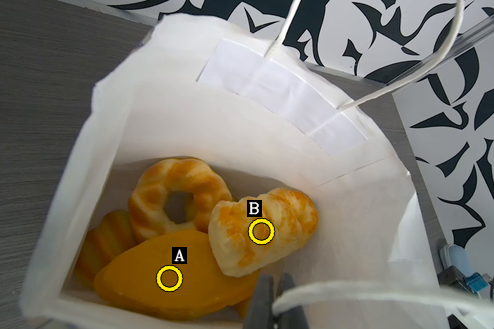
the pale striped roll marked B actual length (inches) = 4.1
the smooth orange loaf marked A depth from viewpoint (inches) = 7.7
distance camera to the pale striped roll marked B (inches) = 8.3
